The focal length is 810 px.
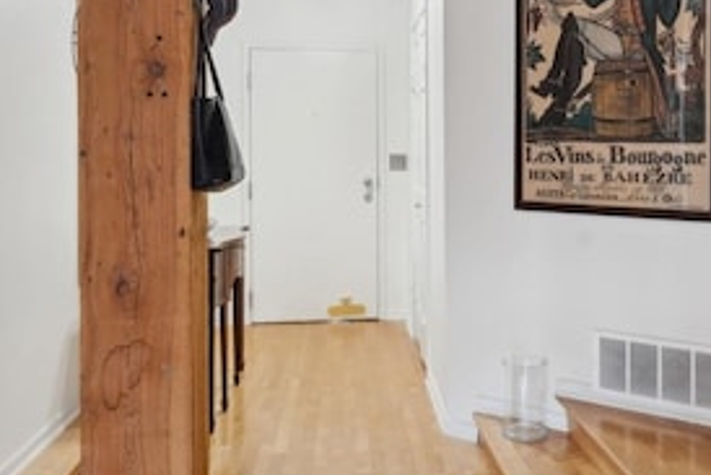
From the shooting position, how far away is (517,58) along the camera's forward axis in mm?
3212

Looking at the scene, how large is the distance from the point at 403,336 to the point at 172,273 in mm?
2955

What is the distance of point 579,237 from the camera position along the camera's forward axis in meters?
3.11

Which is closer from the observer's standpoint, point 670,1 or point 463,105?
point 670,1

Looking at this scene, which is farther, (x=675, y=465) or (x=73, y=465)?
(x=73, y=465)

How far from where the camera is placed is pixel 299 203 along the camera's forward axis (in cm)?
574

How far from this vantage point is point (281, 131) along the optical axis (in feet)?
18.7

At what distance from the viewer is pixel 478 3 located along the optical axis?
3304mm

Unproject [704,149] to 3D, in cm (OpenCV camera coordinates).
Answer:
(126, -31, 272)

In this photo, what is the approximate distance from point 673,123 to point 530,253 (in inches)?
31.6

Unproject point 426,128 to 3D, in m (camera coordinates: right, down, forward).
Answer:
(0.40, -0.59, 4.33)

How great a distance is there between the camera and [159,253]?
2.66 m

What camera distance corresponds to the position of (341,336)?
17.9ft

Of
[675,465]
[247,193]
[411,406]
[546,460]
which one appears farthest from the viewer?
[247,193]

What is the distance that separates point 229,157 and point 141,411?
834mm

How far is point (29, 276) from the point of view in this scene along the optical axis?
332 centimetres

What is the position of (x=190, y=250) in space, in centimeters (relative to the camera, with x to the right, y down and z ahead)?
(-50, 3, 268)

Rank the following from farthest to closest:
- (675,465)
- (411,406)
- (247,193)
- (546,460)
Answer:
(247,193)
(411,406)
(546,460)
(675,465)

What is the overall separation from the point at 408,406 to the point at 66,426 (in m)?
1.49

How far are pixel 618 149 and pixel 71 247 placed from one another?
7.86 ft

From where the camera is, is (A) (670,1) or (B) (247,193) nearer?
(A) (670,1)

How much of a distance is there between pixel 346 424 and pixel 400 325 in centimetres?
190

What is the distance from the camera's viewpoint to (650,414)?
9.73 ft
